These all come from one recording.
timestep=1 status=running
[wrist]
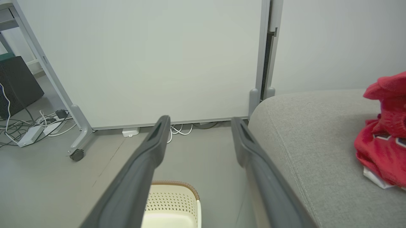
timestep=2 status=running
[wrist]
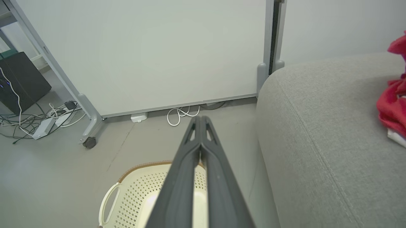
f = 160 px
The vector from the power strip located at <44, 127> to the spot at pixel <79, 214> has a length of 87 cm.
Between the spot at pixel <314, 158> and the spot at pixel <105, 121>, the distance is 112 cm.
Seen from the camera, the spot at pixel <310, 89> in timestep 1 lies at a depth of 74 cm.
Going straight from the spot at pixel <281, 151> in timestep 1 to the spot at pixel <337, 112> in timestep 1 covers 17 cm.
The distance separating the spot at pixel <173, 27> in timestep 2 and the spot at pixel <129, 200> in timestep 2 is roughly 65 cm.
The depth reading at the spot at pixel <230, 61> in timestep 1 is 68 cm.
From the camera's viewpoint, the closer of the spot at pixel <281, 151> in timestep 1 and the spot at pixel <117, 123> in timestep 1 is the spot at pixel <281, 151> in timestep 1.
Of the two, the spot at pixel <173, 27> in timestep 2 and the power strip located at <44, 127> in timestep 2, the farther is the power strip located at <44, 127> in timestep 2.
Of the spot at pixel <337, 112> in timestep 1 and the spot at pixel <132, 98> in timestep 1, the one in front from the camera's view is the spot at pixel <337, 112> in timestep 1.
